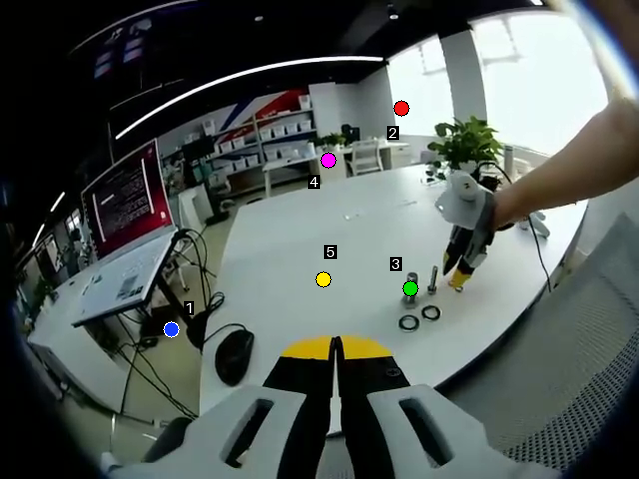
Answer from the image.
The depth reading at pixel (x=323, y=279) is 0.471 meters.
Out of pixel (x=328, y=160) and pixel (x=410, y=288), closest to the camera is pixel (x=410, y=288).
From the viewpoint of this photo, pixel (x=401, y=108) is 3.537 meters away.
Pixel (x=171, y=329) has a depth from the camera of 1.435 meters.
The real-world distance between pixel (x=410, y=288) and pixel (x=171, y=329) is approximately 2.123 meters.
